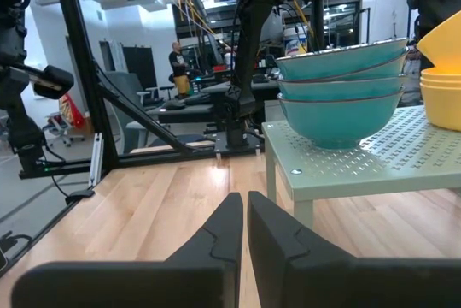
Input: Find: distance between gripper tips and the yellow bowl at (458, 107).
Output: 284 mm.
